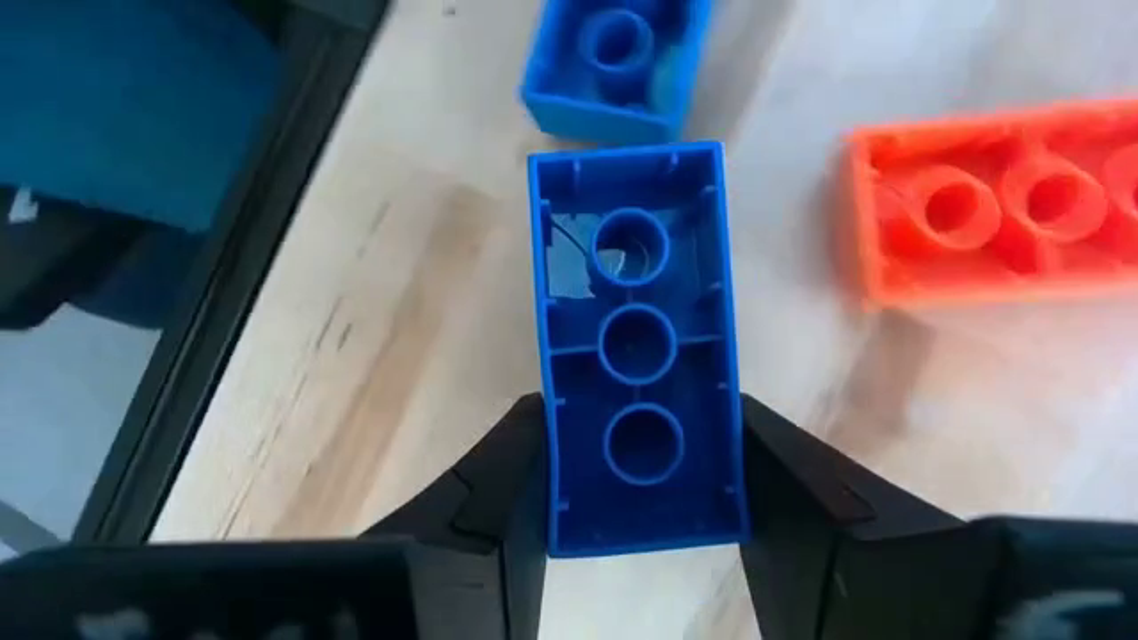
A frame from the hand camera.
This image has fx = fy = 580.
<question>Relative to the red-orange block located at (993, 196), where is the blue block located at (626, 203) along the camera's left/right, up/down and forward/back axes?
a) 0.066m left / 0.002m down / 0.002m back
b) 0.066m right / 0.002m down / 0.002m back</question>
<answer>a) 0.066m left / 0.002m down / 0.002m back</answer>
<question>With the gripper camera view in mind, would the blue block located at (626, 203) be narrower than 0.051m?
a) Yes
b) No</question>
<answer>a) Yes</answer>
